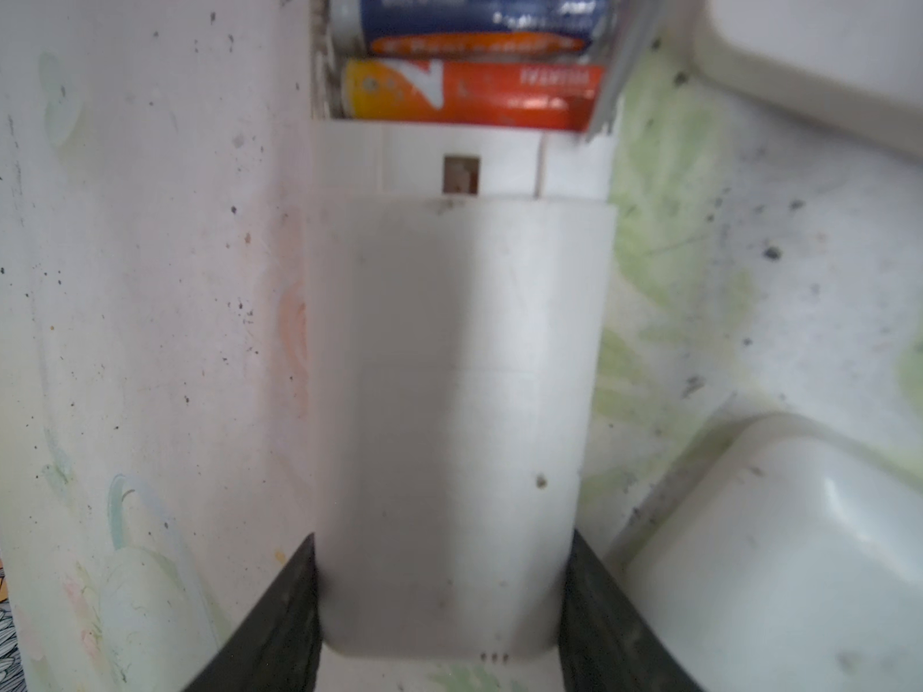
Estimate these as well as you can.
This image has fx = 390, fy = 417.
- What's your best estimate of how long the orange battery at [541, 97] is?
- 0.039 metres
